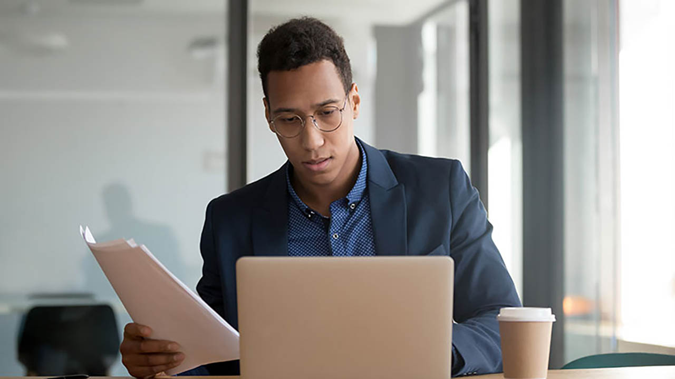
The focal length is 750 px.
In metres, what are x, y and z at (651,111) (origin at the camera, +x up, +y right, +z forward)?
(0.29, 1.19, 2.85)

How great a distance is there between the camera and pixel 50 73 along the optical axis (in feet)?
11.0

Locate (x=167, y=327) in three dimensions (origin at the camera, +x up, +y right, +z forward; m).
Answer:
(-0.24, -0.29, 1.28)

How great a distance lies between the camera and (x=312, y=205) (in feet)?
5.93

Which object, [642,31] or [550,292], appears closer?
[642,31]

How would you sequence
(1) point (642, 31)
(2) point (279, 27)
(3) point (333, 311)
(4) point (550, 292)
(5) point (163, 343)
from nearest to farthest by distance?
(3) point (333, 311)
(5) point (163, 343)
(2) point (279, 27)
(1) point (642, 31)
(4) point (550, 292)

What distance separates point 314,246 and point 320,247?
14 millimetres

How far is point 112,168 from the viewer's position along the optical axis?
11.1 ft

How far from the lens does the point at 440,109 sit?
3771 mm

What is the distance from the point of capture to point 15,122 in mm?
3295

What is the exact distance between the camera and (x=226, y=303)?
1712 millimetres

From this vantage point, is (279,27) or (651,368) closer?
(651,368)

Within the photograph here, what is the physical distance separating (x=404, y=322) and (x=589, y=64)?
2.63 m

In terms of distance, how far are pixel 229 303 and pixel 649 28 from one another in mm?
2062

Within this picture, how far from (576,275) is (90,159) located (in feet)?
7.40

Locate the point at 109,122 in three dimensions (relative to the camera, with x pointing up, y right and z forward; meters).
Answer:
(0.30, -1.02, 3.38)

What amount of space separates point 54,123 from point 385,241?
2155mm

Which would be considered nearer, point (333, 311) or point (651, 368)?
point (333, 311)

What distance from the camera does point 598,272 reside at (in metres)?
3.27

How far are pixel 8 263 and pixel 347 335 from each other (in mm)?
2646

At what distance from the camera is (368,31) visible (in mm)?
3662

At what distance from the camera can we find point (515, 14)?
12.5 ft

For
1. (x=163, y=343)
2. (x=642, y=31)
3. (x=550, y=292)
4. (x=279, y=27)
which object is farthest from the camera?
(x=550, y=292)
